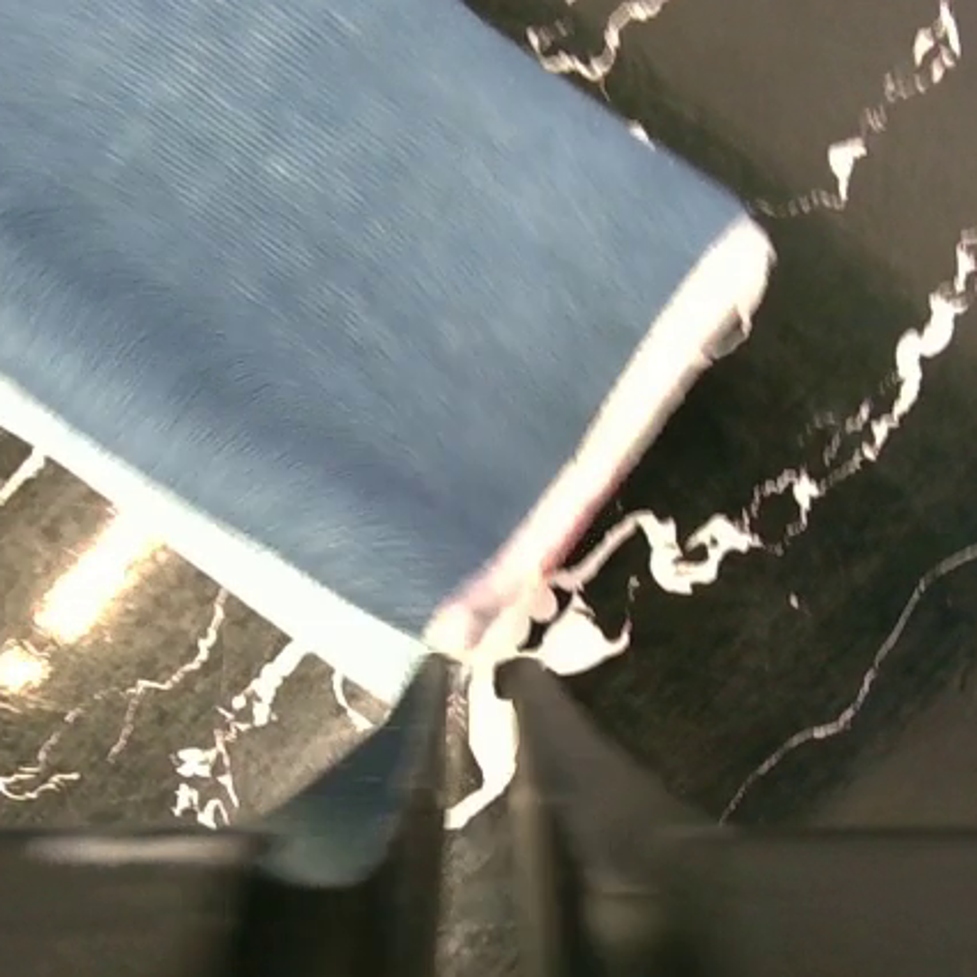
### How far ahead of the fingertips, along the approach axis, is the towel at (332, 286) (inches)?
Approximately 2.9 in.

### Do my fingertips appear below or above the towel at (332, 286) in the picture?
Below.

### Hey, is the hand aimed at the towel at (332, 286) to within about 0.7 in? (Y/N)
N

